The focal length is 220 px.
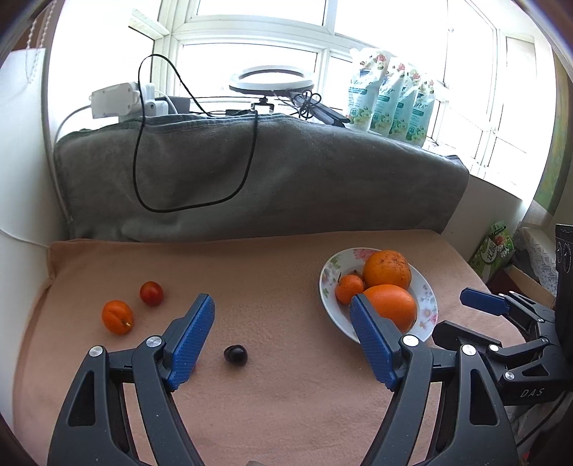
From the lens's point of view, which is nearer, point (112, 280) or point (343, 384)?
point (343, 384)

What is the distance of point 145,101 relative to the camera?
0.216m

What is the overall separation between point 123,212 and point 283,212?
25.4cm

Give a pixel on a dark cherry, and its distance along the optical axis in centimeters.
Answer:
[235, 355], 19.0 centimeters

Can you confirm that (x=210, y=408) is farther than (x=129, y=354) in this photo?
Yes

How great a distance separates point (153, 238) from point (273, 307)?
208 mm

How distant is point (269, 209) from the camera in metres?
0.299

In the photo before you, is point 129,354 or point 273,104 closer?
point 129,354

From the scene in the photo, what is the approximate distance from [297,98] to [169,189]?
12.41 inches

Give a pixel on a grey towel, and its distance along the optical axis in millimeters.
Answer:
(287, 172), 282 millimeters

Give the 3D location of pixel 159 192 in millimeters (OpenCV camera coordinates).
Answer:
(-168, -62, 263)

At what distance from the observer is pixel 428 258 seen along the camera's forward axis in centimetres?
37.1

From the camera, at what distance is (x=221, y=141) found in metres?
0.250

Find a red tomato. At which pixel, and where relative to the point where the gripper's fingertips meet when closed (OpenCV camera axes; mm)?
[151,293], offset (-158, 32, 97)

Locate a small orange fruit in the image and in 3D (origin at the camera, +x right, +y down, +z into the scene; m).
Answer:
[117, 317], at (-0.184, 0.088, 0.183)

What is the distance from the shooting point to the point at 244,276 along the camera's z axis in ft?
0.975

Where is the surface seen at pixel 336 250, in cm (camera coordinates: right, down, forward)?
(8.9, 2.0, 35.5)

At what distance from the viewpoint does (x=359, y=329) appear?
0.323 feet

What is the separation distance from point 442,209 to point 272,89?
1.587 feet

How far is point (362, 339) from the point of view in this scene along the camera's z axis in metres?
0.092

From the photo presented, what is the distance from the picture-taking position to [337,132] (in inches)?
11.13

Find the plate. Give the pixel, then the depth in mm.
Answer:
(430, 305), 250 mm

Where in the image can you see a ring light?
[271, 77]
